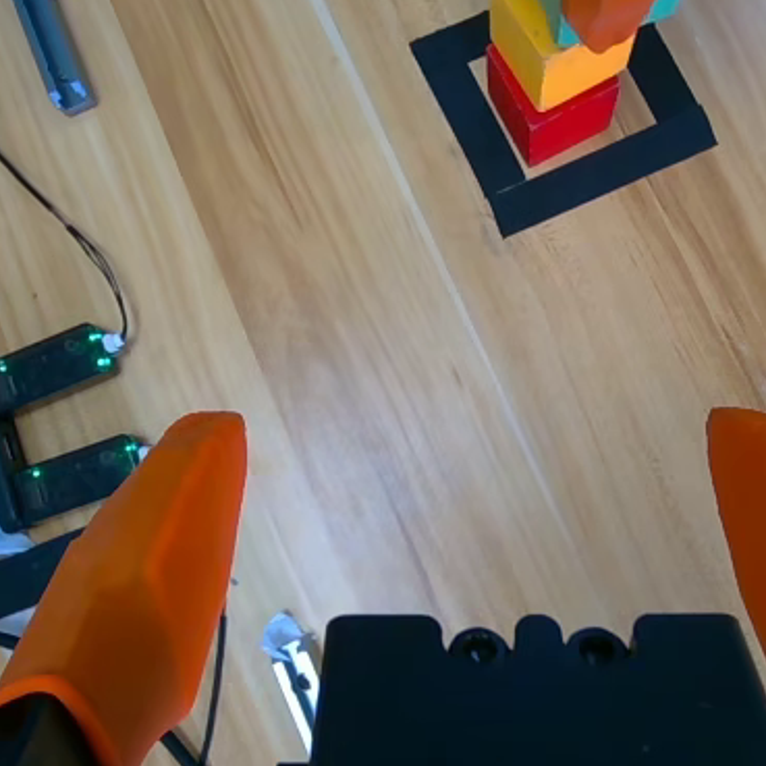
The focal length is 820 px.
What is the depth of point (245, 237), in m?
0.363
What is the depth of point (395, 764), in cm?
6.8
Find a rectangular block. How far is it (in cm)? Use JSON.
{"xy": [540, 135], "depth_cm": 33.2}
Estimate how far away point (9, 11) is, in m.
0.383
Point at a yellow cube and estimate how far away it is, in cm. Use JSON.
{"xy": [555, 73], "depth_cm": 29.1}
